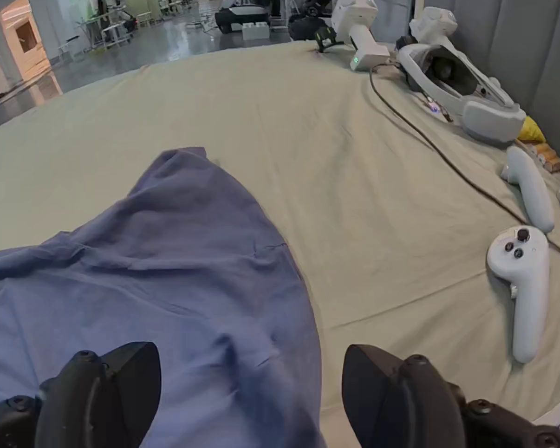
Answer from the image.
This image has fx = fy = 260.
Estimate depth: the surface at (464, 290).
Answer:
The distance between the lens and the surface at (464, 290) is 7.8 inches.
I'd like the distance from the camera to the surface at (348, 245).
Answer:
The surface at (348, 245) has a depth from the camera of 9.1 inches.
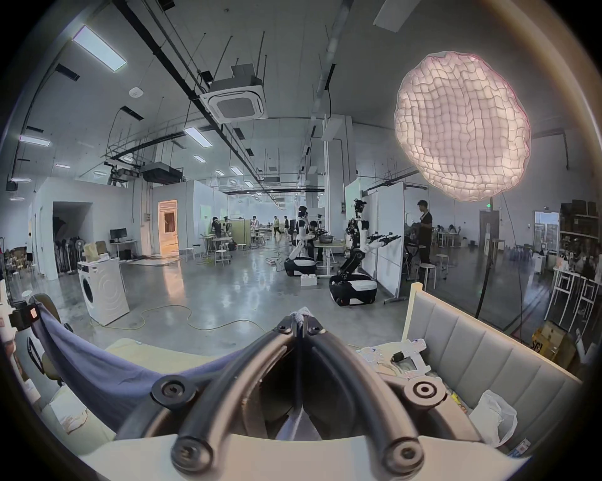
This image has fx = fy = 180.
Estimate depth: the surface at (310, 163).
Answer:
The distance between the lens and the surface at (310, 163) is 286.3 inches.
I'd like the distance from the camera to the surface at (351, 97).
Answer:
The surface at (351, 97) has a depth from the camera of 165.7 inches.
